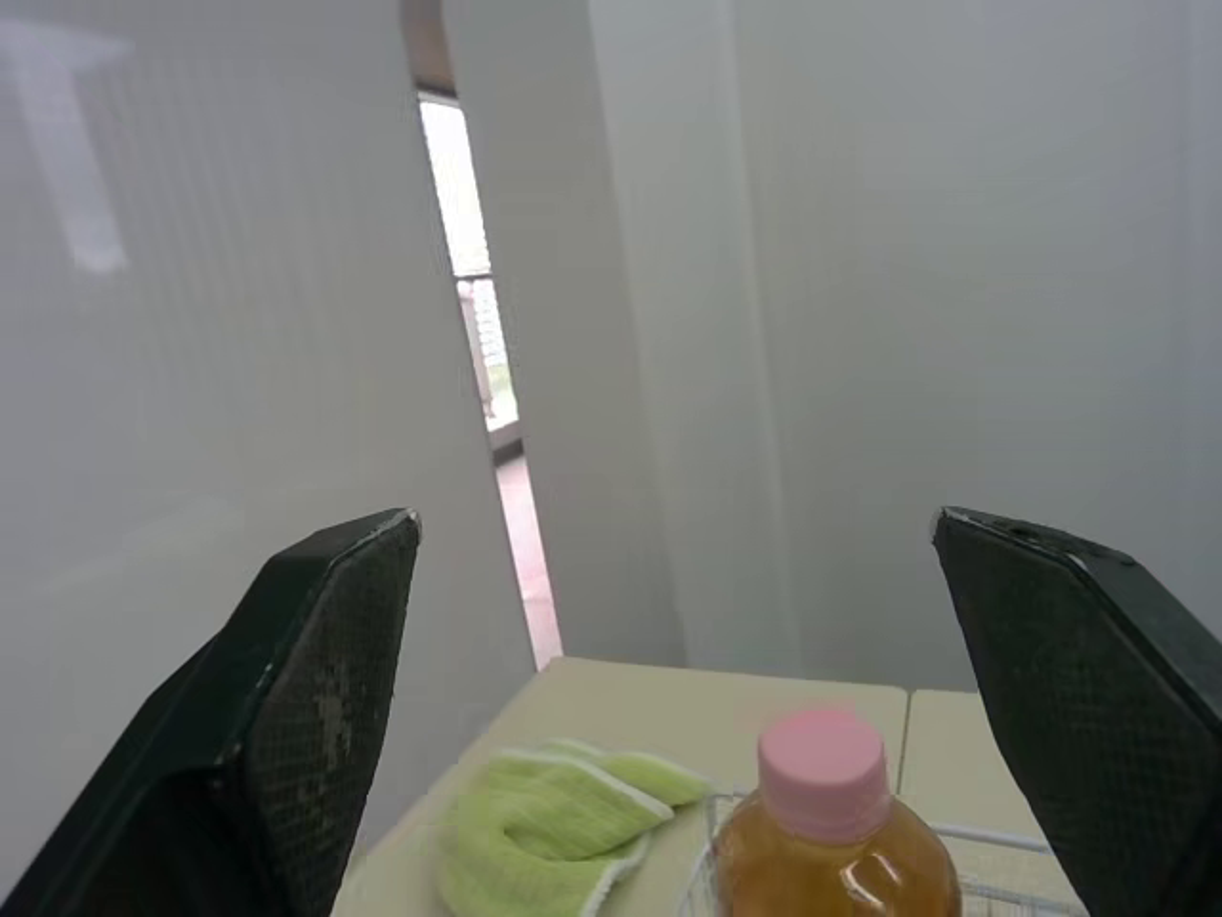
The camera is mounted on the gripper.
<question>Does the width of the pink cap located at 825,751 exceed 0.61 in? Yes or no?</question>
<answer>yes</answer>
